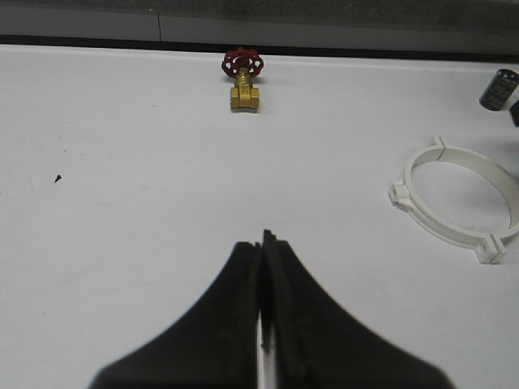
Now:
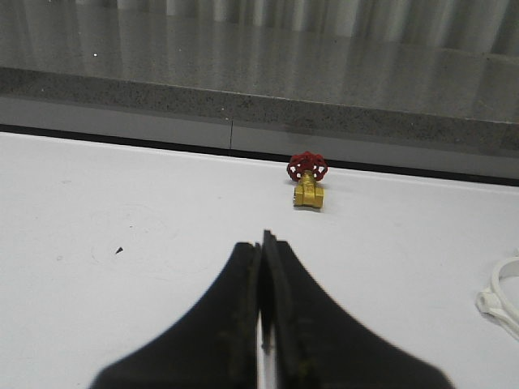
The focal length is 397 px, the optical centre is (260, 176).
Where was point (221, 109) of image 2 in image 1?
[143, 1]
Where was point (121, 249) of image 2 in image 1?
[59, 176]
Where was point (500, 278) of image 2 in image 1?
[414, 167]
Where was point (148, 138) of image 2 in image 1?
[66, 35]
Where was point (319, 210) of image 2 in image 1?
[255, 111]
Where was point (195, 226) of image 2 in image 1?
[132, 142]
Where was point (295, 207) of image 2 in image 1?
[231, 109]
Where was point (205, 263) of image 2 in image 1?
[146, 183]
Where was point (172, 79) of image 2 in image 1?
out of view
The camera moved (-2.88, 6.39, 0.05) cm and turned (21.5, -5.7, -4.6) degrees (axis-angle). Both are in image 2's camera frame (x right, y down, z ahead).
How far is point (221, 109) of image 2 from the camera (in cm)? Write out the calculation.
In image 1: (143, 1)
Lens distortion: small
Without the rotation = (143, 1) rotated by (-21.5, 5.7, 4.6) degrees = (200, 156)
Disparity in y = 156 - 109 = 47 px
Pixels from centre = 156 - 176 = -20 px
Depth = (focal length * move down - pixels from centre * move ahead) / disparity = (397 * 6.39 - (-20) * 0.05) / 47 = (2536.83 - (-1)) / 47 = 2537.83 / 47 = 54.0 cm
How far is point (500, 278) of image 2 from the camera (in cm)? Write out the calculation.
In image 1: (414, 167)
Lens distortion: small
Without the rotation = (414, 167) rotated by (-21.5, 5.7, 4.6) degrees = (469, 342)
Disparity in y = 342 - 278 = 64 px
Pixels from centre = 342 - 176 = 166 px
Depth = (focal length * move down - pixels from centre * move ahead) / disparity = (397 * 6.39 - 166 * 0.05) / 64 = (2536.83 - 8.3) / 64 = 2528.53 / 64 = 39.5 cm
